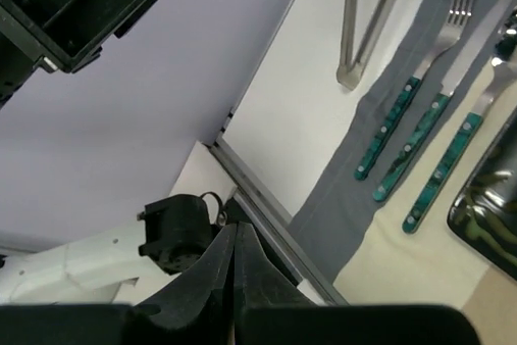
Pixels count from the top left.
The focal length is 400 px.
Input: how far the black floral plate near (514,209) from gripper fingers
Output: Approximately 23.7 centimeters
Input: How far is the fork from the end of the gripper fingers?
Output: Approximately 35.2 centimeters
